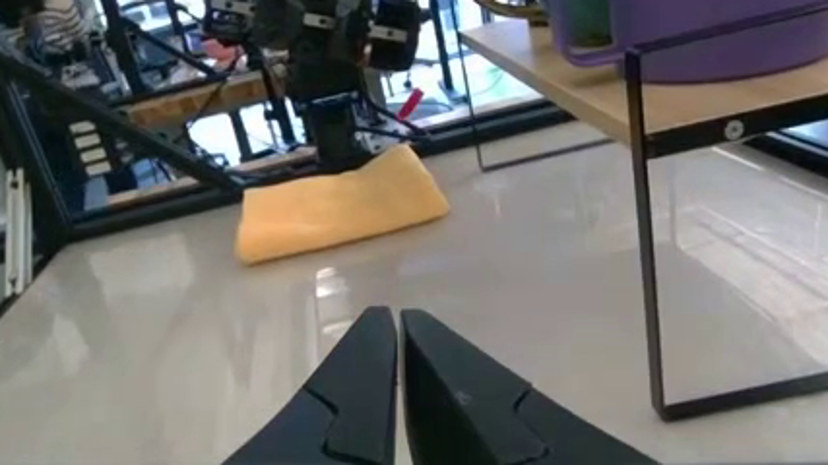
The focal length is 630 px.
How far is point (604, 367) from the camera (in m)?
0.355
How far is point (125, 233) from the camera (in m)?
0.759
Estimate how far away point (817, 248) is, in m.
0.408
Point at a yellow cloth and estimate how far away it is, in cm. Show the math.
Location: (313, 212)
Edge pixels: (239, 233), (432, 178)
Size in pixels = sqrt((432 - 239)^2 + (233 - 178)^2) = 201 px
Real size: about 18.7 cm
Distance from the camera = focal length * real size / size in pixels = 630 * 18.7 / 201 = 58.6 cm
